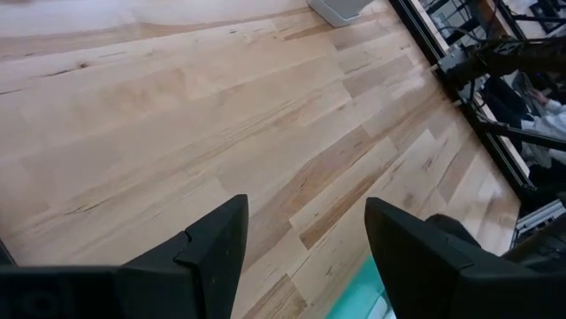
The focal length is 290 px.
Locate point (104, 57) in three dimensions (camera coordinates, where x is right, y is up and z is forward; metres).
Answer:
(-0.187, 0.109, 0.295)

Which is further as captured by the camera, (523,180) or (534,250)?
(523,180)

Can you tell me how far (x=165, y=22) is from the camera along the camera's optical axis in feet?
1.148

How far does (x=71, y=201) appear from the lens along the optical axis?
9.36 inches

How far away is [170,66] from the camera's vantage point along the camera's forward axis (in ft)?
1.090

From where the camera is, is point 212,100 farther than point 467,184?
No

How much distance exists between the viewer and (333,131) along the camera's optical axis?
44.6 cm

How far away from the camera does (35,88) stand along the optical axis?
0.253 m

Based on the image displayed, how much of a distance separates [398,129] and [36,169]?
529 millimetres

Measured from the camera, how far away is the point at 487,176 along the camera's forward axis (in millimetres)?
687

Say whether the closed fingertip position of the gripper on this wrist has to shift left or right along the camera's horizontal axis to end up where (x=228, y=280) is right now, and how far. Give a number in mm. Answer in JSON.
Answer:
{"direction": "left", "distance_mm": 27}

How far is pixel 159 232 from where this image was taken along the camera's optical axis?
0.872ft

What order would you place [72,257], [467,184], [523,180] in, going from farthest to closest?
[523,180], [467,184], [72,257]

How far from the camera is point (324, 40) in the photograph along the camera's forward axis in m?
0.519

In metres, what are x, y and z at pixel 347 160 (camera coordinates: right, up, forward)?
(0.095, 0.002, 0.439)

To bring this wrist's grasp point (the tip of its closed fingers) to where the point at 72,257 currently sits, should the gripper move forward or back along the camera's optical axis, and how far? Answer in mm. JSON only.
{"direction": "forward", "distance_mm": 116}

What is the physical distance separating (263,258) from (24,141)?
0.240 metres

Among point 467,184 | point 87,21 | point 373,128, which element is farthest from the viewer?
point 467,184

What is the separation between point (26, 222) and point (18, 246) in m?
0.018

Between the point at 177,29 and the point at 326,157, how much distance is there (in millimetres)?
259

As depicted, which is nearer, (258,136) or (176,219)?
(176,219)

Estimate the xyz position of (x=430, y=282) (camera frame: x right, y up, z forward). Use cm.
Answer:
(3.4, -2.8, 6.7)

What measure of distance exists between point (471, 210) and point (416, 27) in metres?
0.474

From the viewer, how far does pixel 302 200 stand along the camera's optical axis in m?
0.367

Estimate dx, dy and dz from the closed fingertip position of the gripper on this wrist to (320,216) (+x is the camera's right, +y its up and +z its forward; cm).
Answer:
(3.6, -5.2, 26.4)

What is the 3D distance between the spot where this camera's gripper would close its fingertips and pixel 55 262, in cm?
22.5

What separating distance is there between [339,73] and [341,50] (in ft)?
0.196
